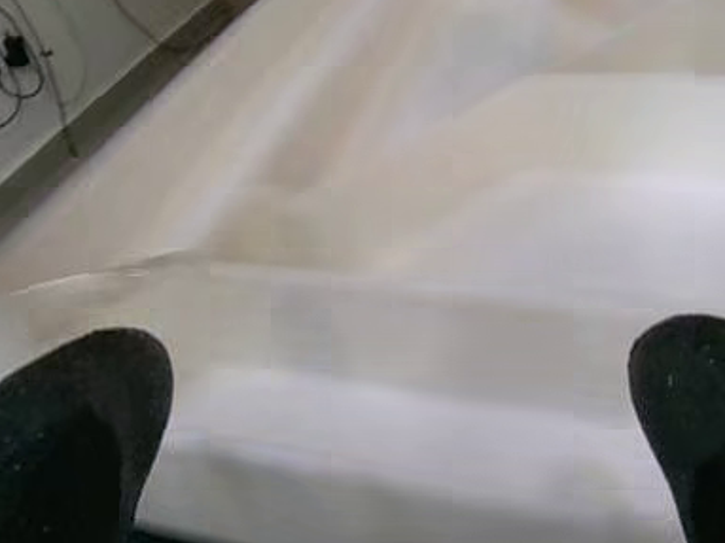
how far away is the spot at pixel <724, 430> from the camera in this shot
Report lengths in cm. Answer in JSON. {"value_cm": 8.2}
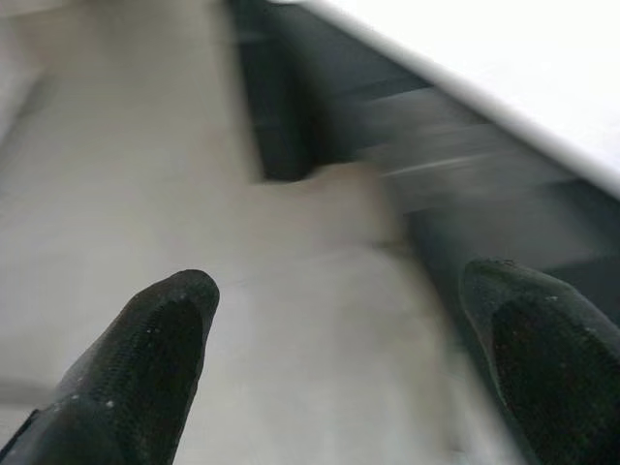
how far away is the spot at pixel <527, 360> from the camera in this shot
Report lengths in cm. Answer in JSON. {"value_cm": 7.3}
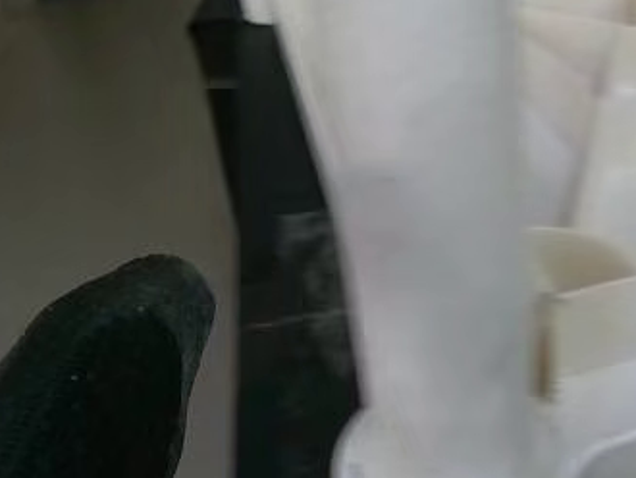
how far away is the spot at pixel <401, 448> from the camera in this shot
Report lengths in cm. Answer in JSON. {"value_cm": 17.0}
